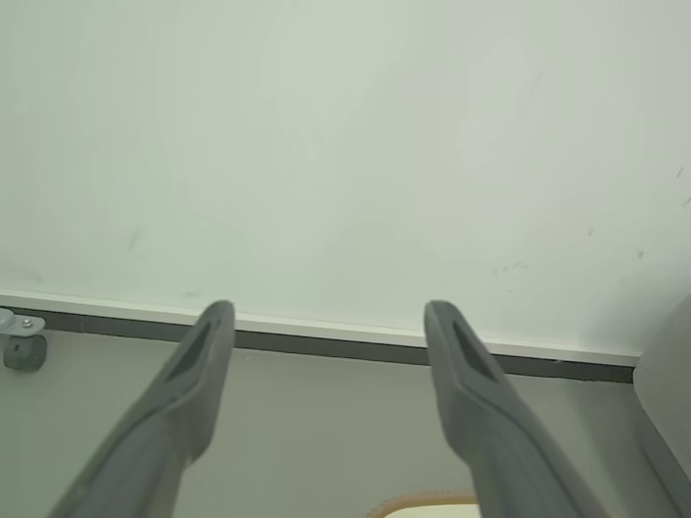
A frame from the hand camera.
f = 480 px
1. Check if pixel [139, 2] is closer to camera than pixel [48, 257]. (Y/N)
Y
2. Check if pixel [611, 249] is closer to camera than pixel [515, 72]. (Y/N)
N
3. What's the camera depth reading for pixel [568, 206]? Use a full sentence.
Along the camera's viewing axis, pixel [568, 206] is 68.9 centimeters out.
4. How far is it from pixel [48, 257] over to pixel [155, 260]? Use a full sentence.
Going straight from pixel [48, 257] to pixel [155, 260] covers 16.5 centimeters.
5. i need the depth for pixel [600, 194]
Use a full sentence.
The camera's distance to pixel [600, 194] comes out to 68.2 centimeters.
